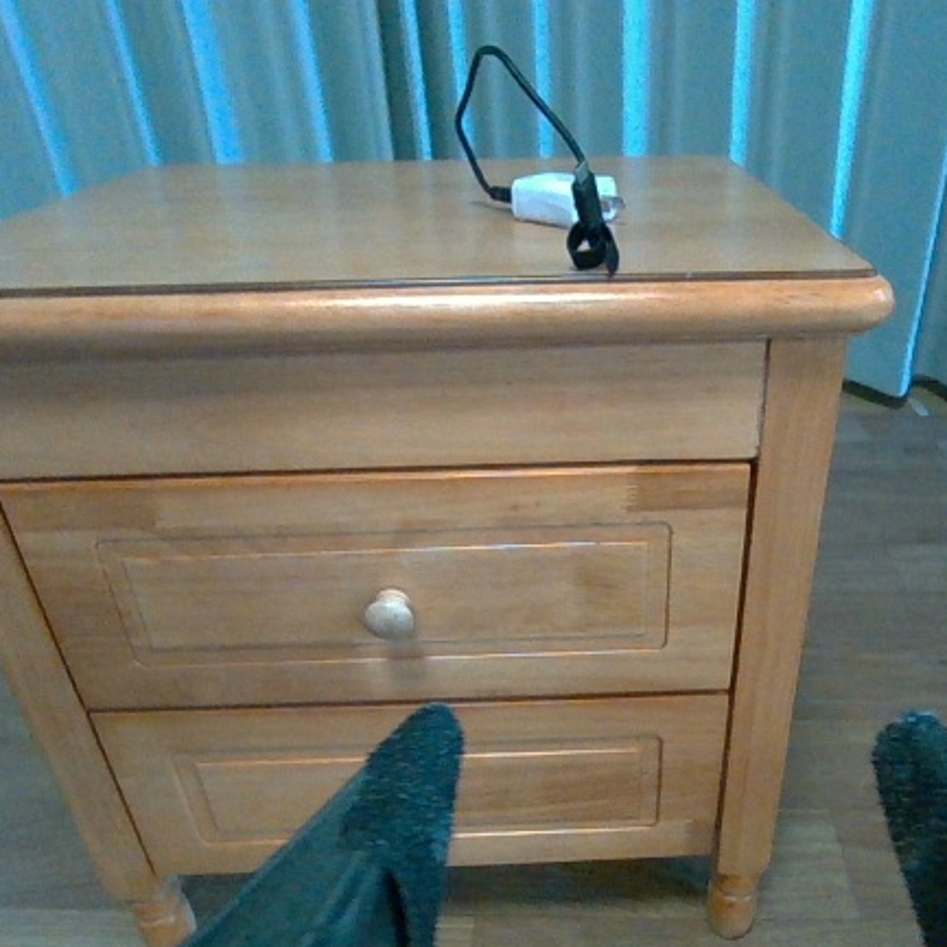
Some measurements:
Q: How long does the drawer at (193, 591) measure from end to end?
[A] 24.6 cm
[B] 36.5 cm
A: [B] 36.5 cm
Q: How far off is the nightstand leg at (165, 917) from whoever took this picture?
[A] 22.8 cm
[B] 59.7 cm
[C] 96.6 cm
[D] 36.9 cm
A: [B] 59.7 cm
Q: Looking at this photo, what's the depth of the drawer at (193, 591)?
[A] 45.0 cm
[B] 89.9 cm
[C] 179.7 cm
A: [A] 45.0 cm
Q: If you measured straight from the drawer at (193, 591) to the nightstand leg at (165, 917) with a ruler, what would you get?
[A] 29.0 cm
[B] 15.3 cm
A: [A] 29.0 cm
